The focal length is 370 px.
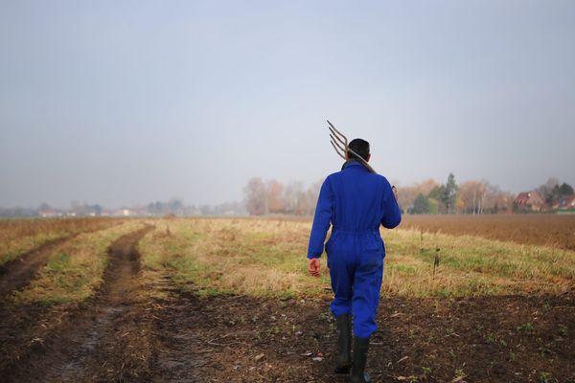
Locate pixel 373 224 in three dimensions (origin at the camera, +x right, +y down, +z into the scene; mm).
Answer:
(895, 345, 3861)

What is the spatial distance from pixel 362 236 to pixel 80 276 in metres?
9.16

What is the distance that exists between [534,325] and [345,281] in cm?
325

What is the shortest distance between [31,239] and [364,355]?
19100mm

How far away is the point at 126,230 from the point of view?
27.1m

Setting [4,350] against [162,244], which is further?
[162,244]

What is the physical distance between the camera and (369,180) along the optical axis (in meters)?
3.91

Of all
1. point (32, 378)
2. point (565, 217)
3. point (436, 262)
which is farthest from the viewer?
point (565, 217)

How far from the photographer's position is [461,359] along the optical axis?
4277 millimetres

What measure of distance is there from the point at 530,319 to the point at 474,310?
815 millimetres

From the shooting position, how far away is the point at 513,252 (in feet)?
41.2

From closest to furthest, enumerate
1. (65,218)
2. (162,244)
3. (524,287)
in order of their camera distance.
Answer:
(524,287) < (162,244) < (65,218)

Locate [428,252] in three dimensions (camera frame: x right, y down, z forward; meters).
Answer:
(5.09, 2.19, 13.31)

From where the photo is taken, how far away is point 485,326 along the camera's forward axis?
5.26 metres

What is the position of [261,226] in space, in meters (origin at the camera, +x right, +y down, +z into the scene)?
(-2.10, 2.79, 29.50)

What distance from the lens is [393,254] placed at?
41.6ft

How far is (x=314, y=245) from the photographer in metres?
3.99

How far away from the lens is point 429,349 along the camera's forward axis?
460 centimetres

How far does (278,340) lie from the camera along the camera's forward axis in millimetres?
5324

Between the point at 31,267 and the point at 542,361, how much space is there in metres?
12.7

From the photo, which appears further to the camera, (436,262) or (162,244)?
(162,244)

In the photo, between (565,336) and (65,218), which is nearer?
(565,336)

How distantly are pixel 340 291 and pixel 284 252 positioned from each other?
34.5 ft
